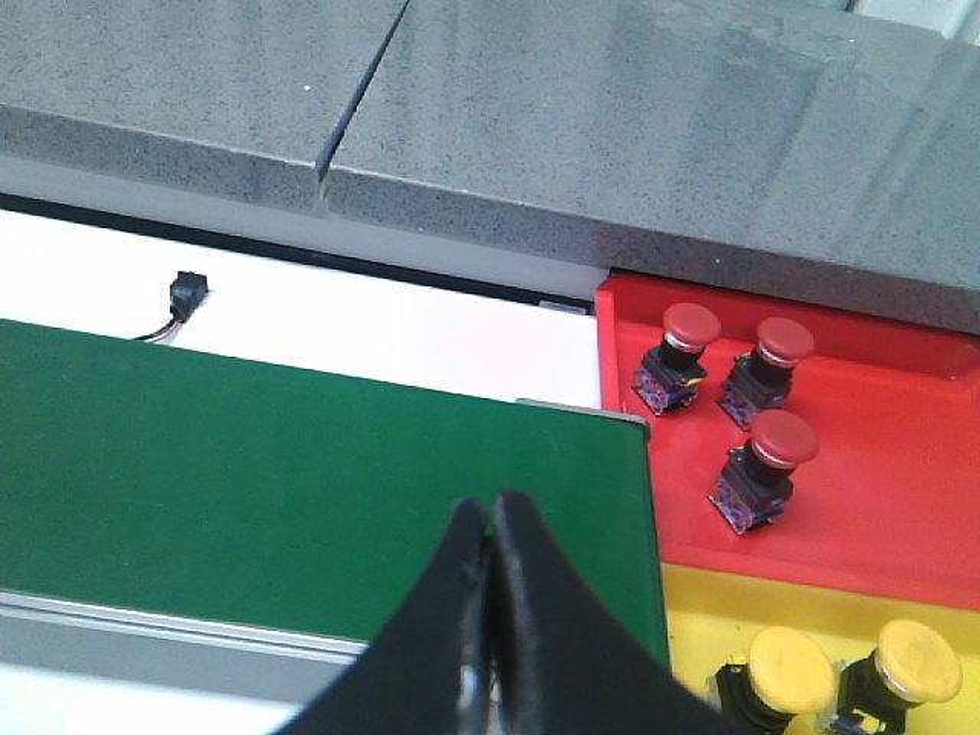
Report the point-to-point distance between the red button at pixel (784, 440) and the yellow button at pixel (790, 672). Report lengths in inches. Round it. 5 in or so.
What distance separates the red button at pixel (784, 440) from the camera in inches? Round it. Roughly 17 in.
